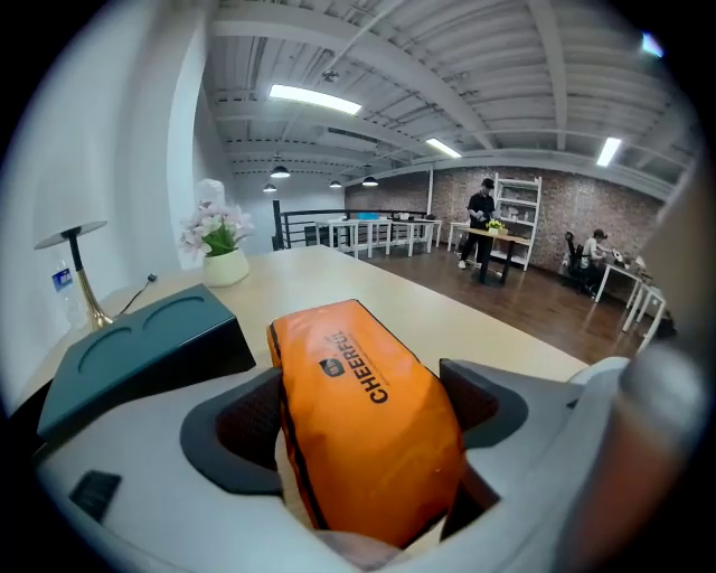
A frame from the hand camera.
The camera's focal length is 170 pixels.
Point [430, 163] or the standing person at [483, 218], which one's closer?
the standing person at [483, 218]
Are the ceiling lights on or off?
The ceiling lights are on.
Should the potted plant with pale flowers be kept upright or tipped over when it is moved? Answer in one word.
Upright
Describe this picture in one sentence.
A gripper holds an orange pouch over a pale table with a lamp, a dark green box and a potted flower, in a large room where two people are at other tables.
